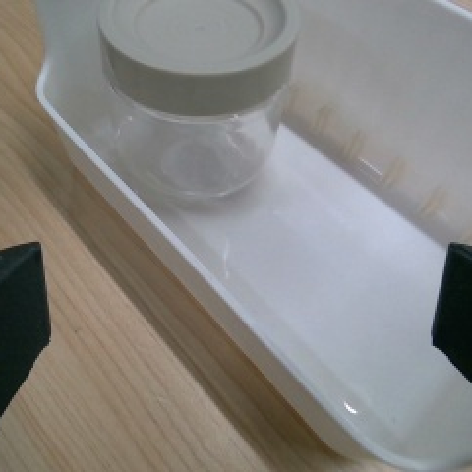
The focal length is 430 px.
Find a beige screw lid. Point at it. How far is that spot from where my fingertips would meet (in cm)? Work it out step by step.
Where the fingertips would meet: pixel (235, 260), depth ~ 11.2 cm
Beige screw lid: pixel (197, 54), depth ~ 15.8 cm
Forward = object depth - fingertip depth = 15.8 - 11.2 = 4.6 cm
Right of the fingertips ~ -1.0 cm
Down from the fingertips ~ -7.4 cm
Distance = sqrt(forward**2 + right**2 + down**2) = sqrt(4.6**2 + (-1.0)**2 + (-7.4)**2) = 8.8 cm
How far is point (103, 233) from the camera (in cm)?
21.7
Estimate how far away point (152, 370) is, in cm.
18.1
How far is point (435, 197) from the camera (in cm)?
21.4
